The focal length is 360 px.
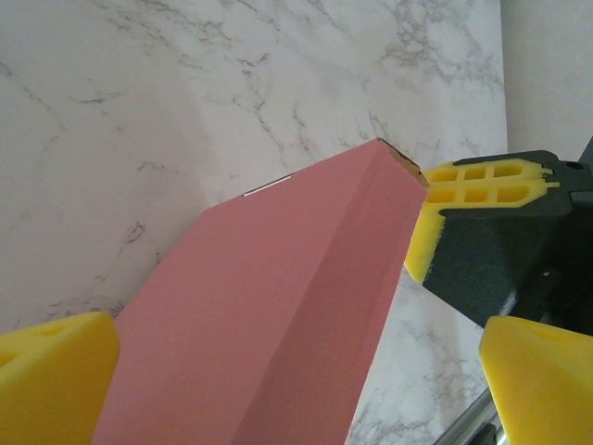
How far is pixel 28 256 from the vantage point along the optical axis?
165 mm

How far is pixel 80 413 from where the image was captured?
81mm

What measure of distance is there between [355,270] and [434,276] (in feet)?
0.174

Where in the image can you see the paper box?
[279, 324]

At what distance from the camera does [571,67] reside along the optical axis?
1.983ft

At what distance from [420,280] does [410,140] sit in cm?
28.9

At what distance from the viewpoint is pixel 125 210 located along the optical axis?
194 mm

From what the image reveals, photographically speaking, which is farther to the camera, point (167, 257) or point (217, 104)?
point (217, 104)

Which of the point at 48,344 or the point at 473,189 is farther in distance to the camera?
the point at 473,189

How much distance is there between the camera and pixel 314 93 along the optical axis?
0.976 feet

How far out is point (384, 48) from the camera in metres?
0.373

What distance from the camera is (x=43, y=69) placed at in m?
0.170

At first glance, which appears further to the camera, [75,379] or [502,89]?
[502,89]

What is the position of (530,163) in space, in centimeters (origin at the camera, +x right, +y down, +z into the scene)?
(9.3, -2.3, 14.2)

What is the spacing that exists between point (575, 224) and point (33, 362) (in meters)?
0.149

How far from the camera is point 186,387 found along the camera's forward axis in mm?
98

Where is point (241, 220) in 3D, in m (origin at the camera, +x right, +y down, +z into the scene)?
(-0.024, 0.000, 0.165)

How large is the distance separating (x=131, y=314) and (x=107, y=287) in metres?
0.031
